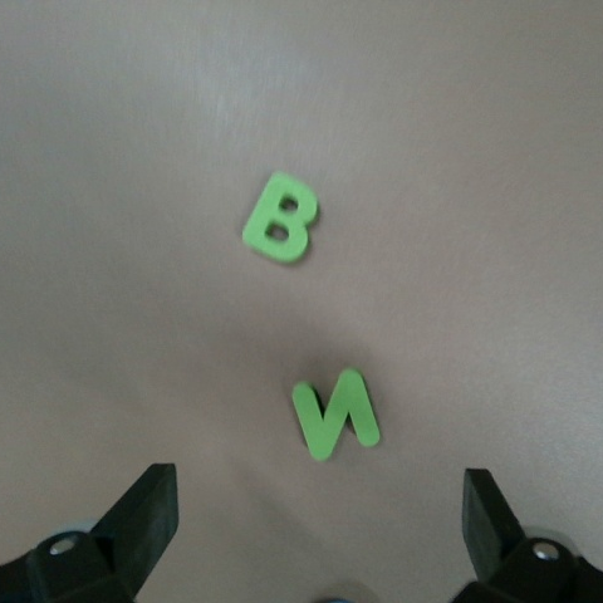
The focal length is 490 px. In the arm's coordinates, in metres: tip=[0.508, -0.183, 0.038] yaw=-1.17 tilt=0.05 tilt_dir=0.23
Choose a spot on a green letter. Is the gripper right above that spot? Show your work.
Green letter: at (337, 417)
Going straight down, the gripper lands at: (326, 456)
Offset right in the image ~ 0.004 m
Offset up in the image ~ 0.016 m
Image right, in the arm's axes = (cos(yaw), sin(yaw)) = (cos(-1.17), sin(-1.17)) = (0.390, -0.921)
Image up, in the arm's axes = (-sin(yaw), cos(yaw)) = (0.921, 0.390)
Move = offset right * image right + offset up * image up = 0.004 * (0.390, -0.921) + 0.016 * (0.921, 0.390) = (0.016, 0.003) m
Target = tip + move = (0.508, -0.183) + (0.016, 0.003) = (0.524, -0.180) m
Length of the move = sqrt(0.016**2 + 0.003**2) = 0.016 m
Lined up (within 0.02 m)? 0.016 < 0.02, so yes
